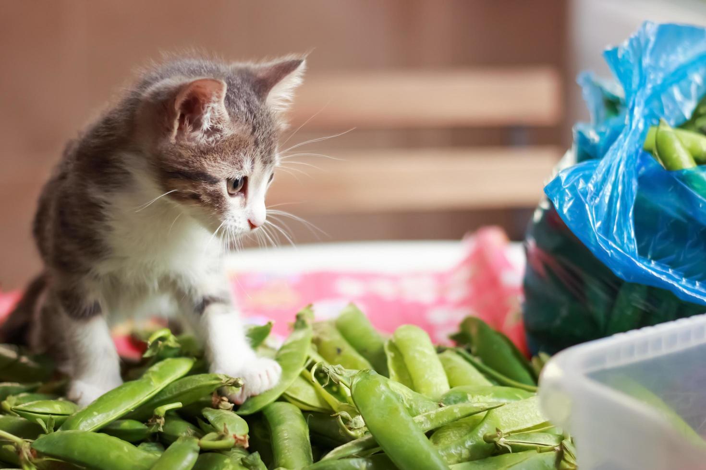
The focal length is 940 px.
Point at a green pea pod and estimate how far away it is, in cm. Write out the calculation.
Pixel: (419, 420)
Endpoints: (322, 458), (498, 405)
Size in the image = sqrt((498 - 322)^2 + (458 - 405)^2) = 184 px
Real size: about 7.5 cm
Distance from the camera = focal length * real size / size in the image = 940 * 7.5 / 184 = 38.3 cm
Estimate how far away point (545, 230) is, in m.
0.487
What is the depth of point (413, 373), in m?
0.429
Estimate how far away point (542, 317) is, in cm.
49.1
